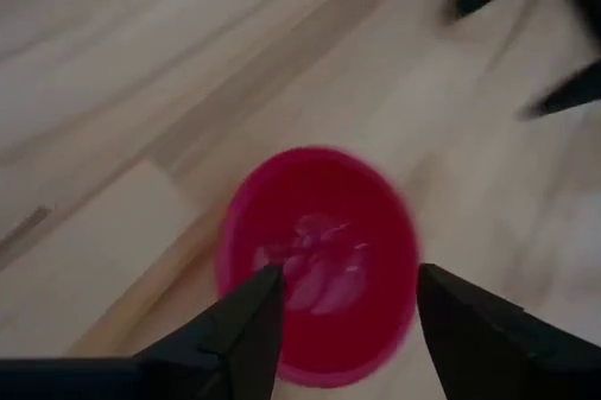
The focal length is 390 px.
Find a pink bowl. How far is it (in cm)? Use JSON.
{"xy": [316, 218], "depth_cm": 22.2}
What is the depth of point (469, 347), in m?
0.078
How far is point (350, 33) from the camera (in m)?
0.290
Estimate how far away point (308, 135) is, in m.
0.255
